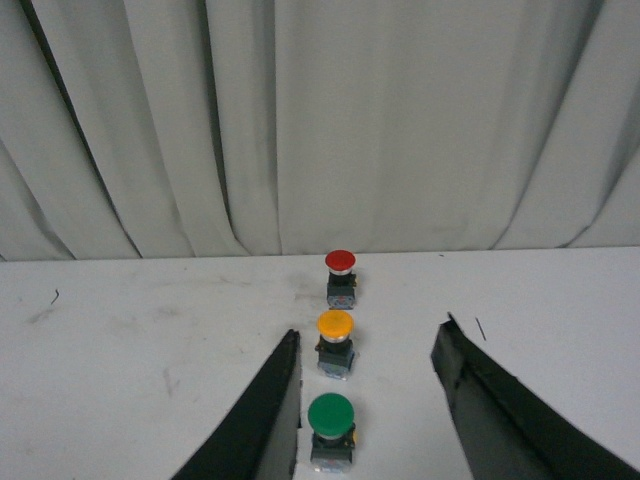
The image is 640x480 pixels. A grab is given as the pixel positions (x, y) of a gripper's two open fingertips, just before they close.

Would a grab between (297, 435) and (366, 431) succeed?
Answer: Yes

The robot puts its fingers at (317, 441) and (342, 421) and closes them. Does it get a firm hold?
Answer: No

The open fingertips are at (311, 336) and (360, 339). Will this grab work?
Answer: Yes

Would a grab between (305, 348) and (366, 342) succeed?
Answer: Yes

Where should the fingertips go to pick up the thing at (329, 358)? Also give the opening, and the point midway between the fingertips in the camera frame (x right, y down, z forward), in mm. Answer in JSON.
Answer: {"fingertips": [[304, 354], [364, 328]], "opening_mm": 73, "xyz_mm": [15, 102, 423]}

